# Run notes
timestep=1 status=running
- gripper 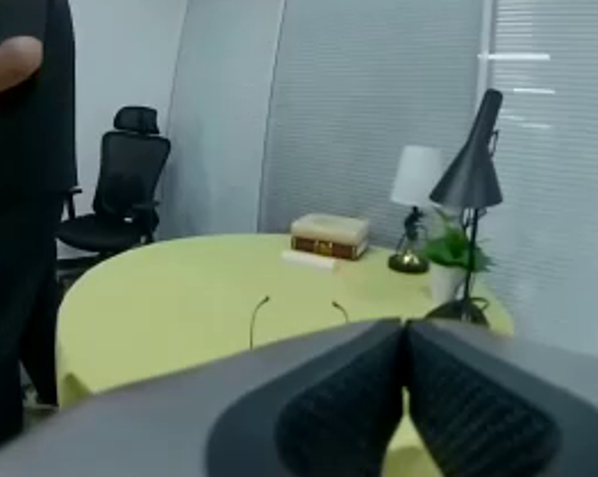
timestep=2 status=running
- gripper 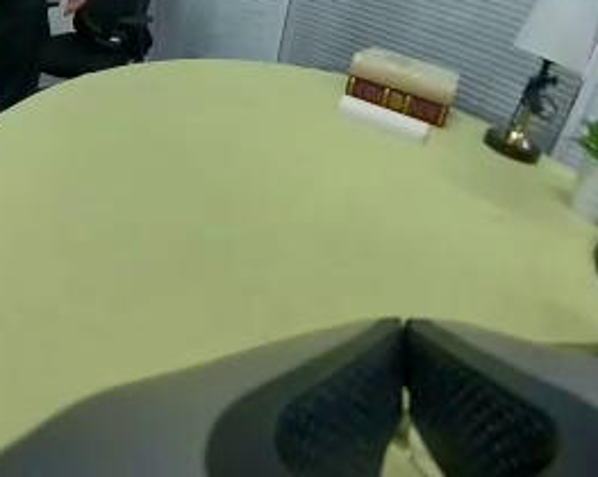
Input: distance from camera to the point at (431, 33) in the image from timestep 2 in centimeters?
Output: 82cm.
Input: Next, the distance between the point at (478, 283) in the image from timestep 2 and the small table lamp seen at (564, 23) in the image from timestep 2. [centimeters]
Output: 51cm.
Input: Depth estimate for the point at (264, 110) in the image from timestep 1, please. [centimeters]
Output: 173cm.
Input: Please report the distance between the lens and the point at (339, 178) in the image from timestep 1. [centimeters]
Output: 146cm.
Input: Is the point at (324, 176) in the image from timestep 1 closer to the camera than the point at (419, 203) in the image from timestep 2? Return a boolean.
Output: False
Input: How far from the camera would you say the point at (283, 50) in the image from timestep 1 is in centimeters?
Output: 160cm.
